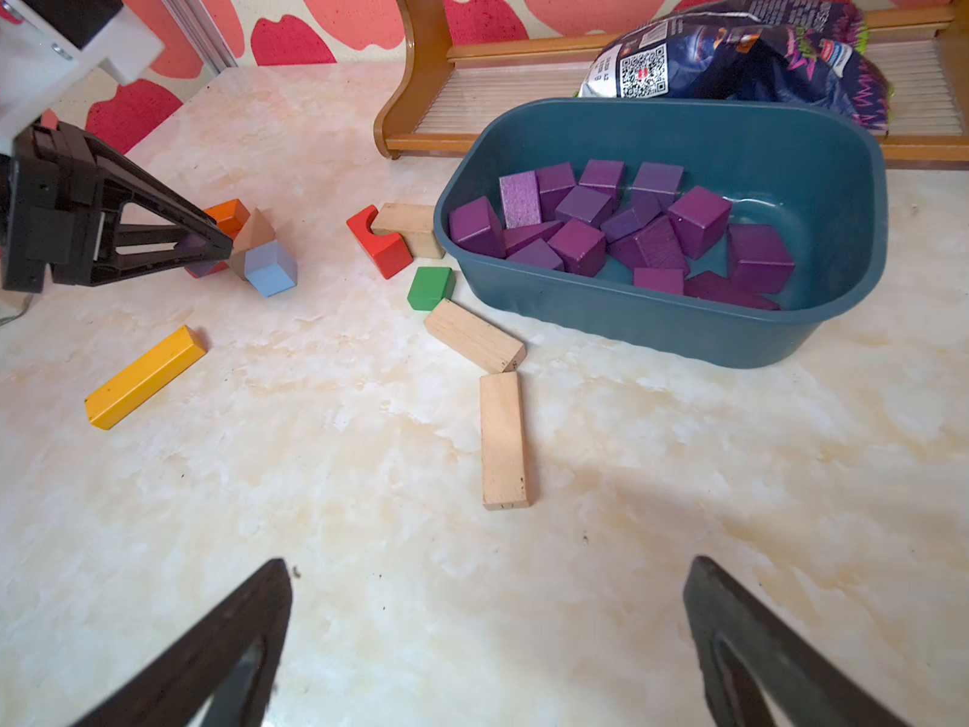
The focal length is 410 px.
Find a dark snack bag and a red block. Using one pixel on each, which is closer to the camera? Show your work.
Dark snack bag: pixel (733, 49), depth ≈ 27.5 cm
Red block: pixel (386, 248), depth ≈ 32.8 cm
Comparison: 27.5 < 32.8
Closer: dark snack bag
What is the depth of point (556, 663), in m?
0.190
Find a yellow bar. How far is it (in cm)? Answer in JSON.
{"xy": [155, 369], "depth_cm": 33.0}
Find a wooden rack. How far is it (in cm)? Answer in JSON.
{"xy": [438, 117], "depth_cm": 46.5}
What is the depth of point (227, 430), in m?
0.301
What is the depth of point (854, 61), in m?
0.273
